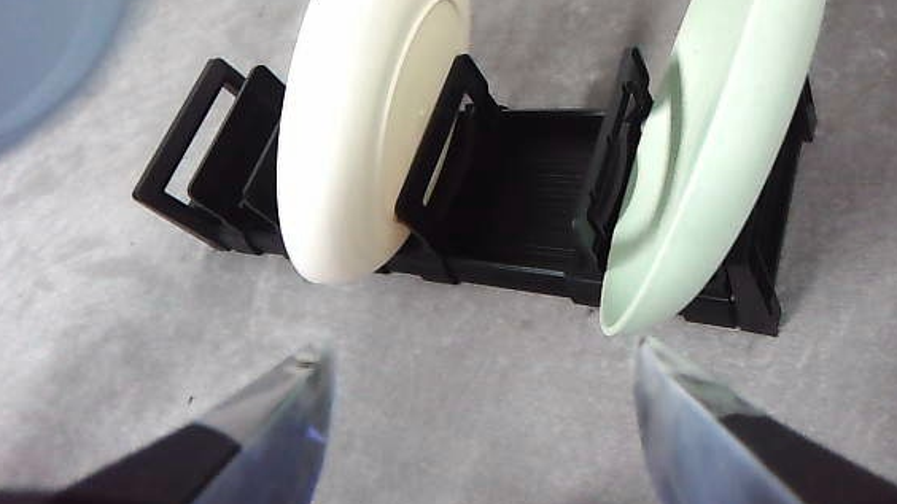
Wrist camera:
Side of the plate at (387, 18) with respect to the end effector: left or right?

Left.

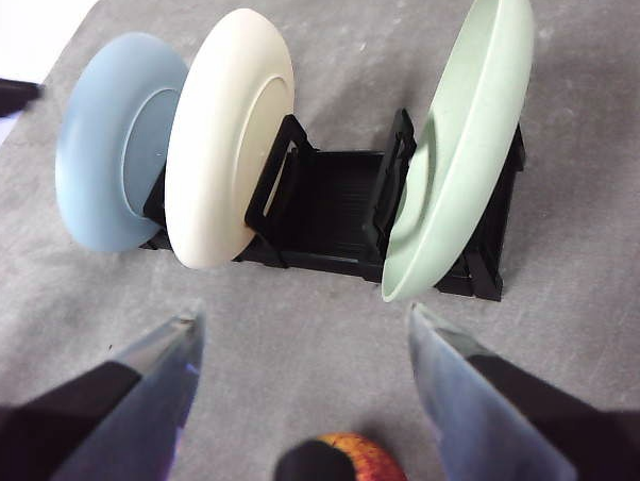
Side of the blue plate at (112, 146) with respect to the end effector: left or right?

Left.

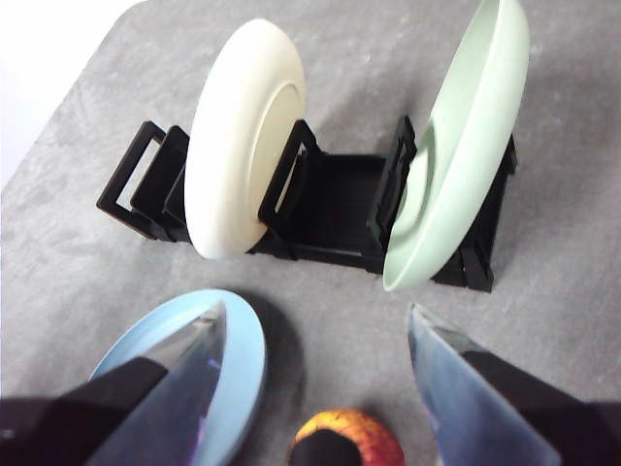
Side of the blue plate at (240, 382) with respect to the end effector: left or right?

Left.

